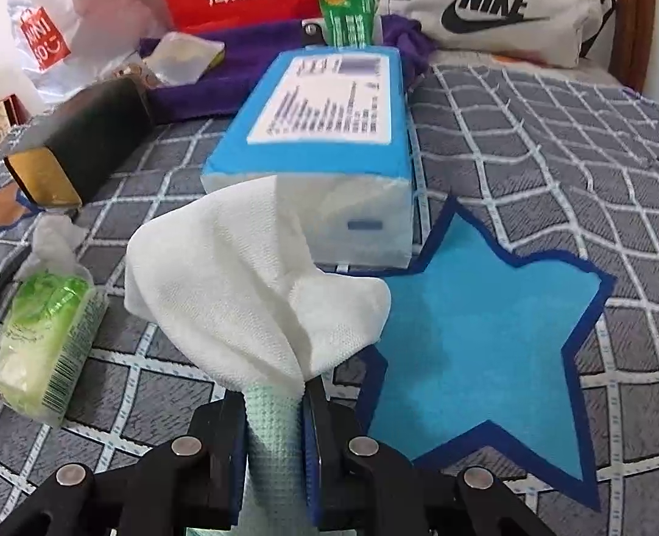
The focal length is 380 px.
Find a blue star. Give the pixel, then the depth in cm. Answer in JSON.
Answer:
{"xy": [480, 344], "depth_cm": 14.4}

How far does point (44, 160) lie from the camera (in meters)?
0.209

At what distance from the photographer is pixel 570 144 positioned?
0.793 ft

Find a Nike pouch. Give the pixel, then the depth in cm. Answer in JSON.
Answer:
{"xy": [480, 3], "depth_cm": 33.6}

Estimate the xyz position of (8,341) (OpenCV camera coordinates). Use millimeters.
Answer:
(-158, 36, 134)

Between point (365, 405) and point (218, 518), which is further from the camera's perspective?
point (365, 405)

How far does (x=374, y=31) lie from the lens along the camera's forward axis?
1.032ft

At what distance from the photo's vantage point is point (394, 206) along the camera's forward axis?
148 millimetres

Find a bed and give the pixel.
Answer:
(634, 205)

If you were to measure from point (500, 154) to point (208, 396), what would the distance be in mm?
230

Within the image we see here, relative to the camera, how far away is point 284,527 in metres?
0.079

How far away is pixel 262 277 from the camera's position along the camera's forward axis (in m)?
0.112

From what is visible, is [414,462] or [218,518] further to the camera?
[414,462]

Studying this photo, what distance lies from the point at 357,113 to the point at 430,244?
0.073m

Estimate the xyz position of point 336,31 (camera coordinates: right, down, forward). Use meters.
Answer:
(0.014, -0.228, 0.312)

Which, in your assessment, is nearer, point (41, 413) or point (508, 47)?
point (41, 413)

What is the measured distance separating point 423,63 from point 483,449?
286 millimetres

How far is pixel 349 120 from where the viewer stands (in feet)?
0.535

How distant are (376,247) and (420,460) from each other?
0.092 m

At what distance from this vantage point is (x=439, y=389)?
13.4cm
